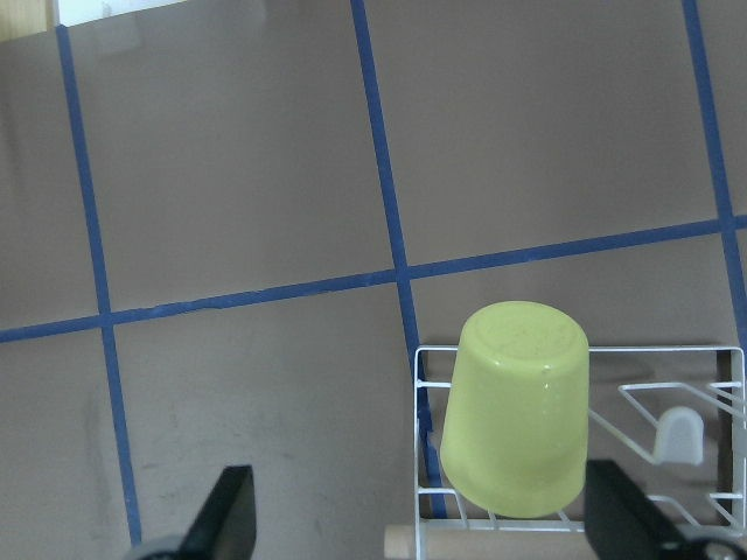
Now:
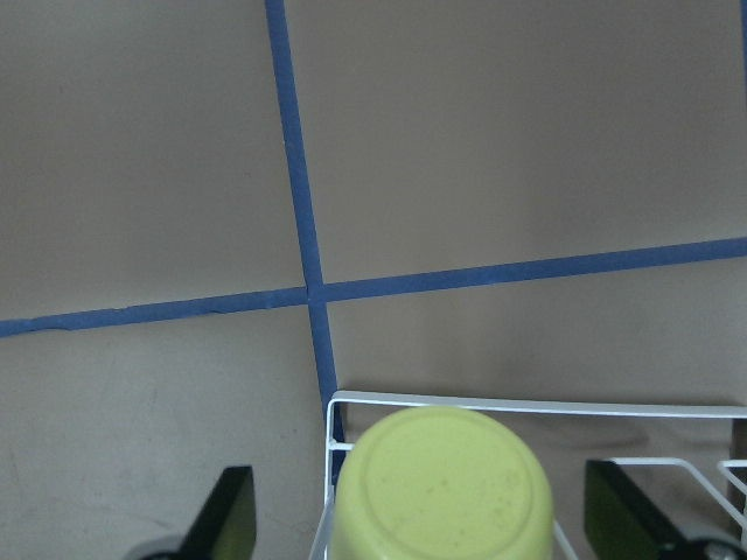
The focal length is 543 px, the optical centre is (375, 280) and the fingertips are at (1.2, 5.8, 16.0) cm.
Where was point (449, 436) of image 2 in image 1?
[524, 312]
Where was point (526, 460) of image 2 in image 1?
[571, 320]
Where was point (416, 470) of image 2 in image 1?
[507, 327]
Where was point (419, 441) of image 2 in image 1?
[506, 315]
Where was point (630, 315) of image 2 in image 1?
[633, 280]
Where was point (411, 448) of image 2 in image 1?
[502, 318]
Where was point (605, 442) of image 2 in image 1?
[621, 376]
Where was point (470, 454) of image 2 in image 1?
[538, 319]
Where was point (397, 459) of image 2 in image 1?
[495, 323]
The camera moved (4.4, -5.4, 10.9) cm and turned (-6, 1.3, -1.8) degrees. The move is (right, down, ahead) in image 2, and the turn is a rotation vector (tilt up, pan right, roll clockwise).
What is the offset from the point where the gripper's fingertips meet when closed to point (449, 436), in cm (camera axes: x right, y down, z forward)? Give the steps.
Same point in image 1: (524, 312)
Lens distortion: small
Without the rotation = (524, 312) rotated by (6, -1.3, 1.8) degrees = (510, 260)
Shift in y = 260 - 436 = -176 px
Pixels from centre = 260 - 280 = -20 px
Depth = (focal length * move down - pixels from centre * move ahead) / shift = (543 * (-5.4) - (-20) * 10.9) / (-176) = (-2932.2 - (-218)) / (-176) = -2714.2 / (-176) = 15.4 cm
Right of the camera = (x - centre x) * depth / focal length = (449 - 375) * 15.4 / 543 = 2.1 cm
Down from the camera = (y - centre y) * depth / focal length = (436 - 280) * 15.4 / 543 = 4.4 cm
From the fingertips = (right, down, depth) - fingertips = (2.1, 4.4, 15.4) - (1.2, 5.8, 16.0) = (0.9, -1.4, -0.6) cm
Between the fingers? maybe
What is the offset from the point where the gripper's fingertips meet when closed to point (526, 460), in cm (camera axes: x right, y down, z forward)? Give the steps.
Same point in image 1: (571, 320)
Lens distortion: small
Without the rotation = (571, 320) rotated by (6, -1.3, 1.8) degrees = (556, 269)
Shift in y = 269 - 460 = -191 px
Pixels from centre = 269 - 280 = -11 px
Depth = (focal length * move down - pixels from centre * move ahead) / shift = (543 * (-5.4) - (-11) * 10.9) / (-191) = (-2932.2 - (-119.9)) / (-191) = -2812.3 / (-191) = 14.7 cm
Right of the camera = (x - centre x) * depth / focal length = (526 - 375) * 14.7 / 543 = 4.1 cm
Down from the camera = (y - centre y) * depth / focal length = (460 - 280) * 14.7 / 543 = 4.9 cm
From the fingertips = (right, down, depth) - fingertips = (4.1, 4.9, 14.7) - (1.2, 5.8, 16.0) = (2.9, -0.9, -1.3) cm
Between the fingers? maybe
